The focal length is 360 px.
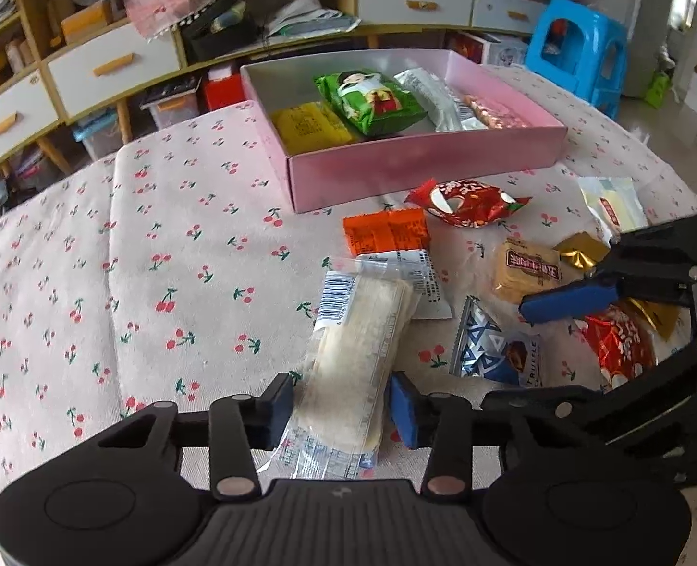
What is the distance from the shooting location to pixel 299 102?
330mm

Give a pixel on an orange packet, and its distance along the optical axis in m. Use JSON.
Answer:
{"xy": [384, 231], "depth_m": 0.203}

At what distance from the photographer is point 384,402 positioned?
0.473 feet

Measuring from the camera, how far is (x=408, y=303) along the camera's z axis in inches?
6.62

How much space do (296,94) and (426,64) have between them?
0.16 meters

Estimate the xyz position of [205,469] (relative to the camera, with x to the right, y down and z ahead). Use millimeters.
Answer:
(-64, 84, 136)

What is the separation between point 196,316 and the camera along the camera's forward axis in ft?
0.60

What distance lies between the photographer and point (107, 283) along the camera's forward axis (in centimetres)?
19.8

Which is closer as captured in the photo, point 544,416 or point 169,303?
point 544,416

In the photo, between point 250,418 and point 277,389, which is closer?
point 250,418

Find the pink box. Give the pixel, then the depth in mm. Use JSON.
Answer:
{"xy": [415, 163], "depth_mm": 229}

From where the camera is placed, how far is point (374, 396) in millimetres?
142

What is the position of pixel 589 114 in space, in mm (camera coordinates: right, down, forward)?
(319, -227, 354)

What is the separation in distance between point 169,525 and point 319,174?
0.645 ft

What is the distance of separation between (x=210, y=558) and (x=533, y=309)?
0.601ft

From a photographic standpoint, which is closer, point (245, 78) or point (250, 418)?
point (250, 418)

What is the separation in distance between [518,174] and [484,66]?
0.908ft

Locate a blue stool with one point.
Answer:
(578, 49)

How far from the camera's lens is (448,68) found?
368 mm

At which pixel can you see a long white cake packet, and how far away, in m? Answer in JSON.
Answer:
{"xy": [357, 351], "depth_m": 0.151}

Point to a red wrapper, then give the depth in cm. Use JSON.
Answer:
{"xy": [467, 202], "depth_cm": 20.0}

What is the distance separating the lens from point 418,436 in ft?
0.32
